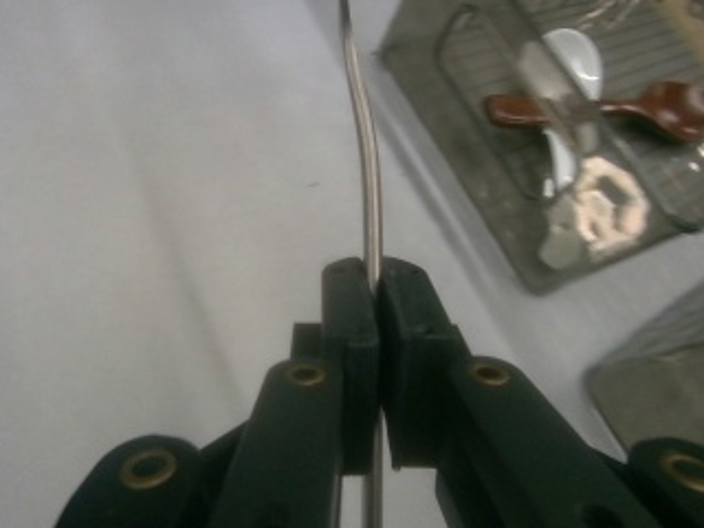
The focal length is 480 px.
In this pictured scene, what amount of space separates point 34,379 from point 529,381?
5.97 inches

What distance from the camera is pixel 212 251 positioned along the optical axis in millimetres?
183

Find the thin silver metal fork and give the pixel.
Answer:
[366,166]

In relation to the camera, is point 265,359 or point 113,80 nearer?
point 265,359

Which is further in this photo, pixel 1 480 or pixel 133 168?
pixel 133 168

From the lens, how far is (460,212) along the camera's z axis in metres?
0.228

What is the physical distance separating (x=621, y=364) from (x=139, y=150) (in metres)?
0.213

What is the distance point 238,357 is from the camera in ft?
0.564

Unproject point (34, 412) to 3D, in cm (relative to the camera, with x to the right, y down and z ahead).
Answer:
(-10.0, 4.7, 14.5)

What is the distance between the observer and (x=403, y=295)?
0.282 ft

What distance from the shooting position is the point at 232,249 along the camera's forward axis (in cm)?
18.6

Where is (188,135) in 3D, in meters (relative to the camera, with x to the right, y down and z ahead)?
(-0.069, -0.054, 0.197)

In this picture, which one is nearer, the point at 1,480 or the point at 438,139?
the point at 1,480

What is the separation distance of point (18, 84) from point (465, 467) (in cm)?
21.2

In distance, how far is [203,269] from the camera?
17.9 cm

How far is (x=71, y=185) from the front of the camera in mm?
174

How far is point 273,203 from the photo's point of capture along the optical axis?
199 mm

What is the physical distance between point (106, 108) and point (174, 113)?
0.088 ft
